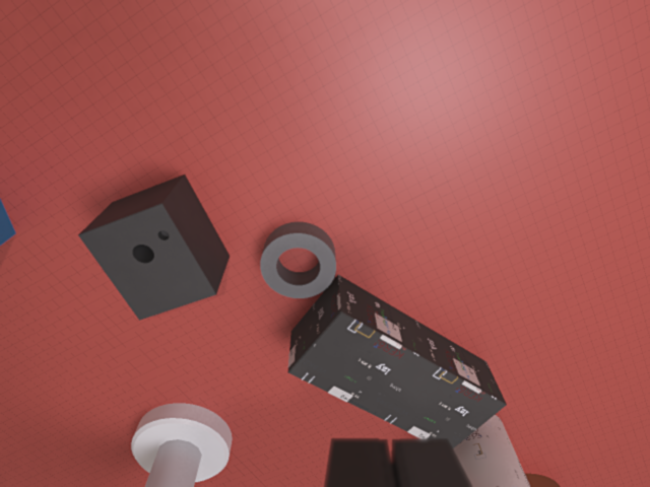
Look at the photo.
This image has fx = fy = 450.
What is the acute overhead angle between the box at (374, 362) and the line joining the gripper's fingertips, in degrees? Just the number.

36

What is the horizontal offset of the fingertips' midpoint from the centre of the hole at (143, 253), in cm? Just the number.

13.6

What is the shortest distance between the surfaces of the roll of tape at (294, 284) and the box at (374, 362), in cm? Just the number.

0.7

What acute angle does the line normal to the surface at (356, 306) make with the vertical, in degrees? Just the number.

90

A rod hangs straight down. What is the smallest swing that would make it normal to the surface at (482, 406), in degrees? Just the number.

0

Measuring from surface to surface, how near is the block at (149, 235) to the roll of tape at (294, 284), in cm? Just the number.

2.5

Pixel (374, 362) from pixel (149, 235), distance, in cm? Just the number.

17.8

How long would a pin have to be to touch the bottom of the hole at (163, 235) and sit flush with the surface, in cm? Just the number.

0.6

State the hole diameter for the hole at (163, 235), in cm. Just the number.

0.7

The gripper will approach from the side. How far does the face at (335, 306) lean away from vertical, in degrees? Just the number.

0

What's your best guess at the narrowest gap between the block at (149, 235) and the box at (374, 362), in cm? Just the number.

7.7

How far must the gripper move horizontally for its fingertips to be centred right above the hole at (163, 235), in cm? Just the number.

11.7

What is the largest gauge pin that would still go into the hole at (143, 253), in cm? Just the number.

1.3

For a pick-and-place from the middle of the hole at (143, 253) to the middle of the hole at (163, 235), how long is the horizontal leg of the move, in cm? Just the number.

2.0

